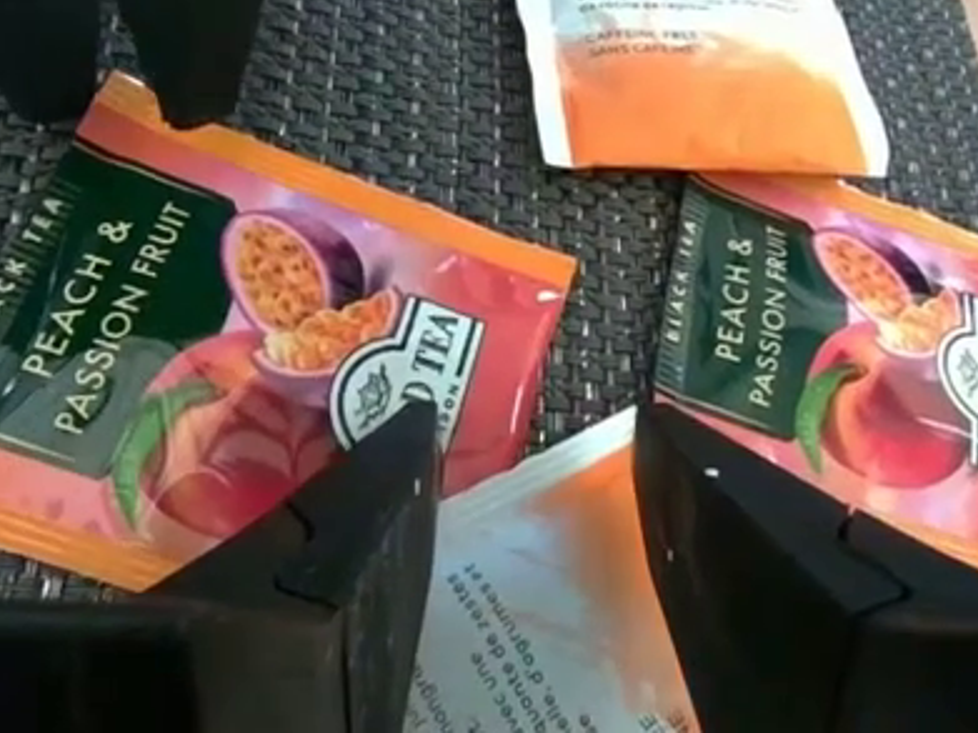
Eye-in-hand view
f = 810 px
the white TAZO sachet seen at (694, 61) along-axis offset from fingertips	5 centimetres.
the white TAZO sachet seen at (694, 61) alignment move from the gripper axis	Right by 3 centimetres, then up by 5 centimetres.
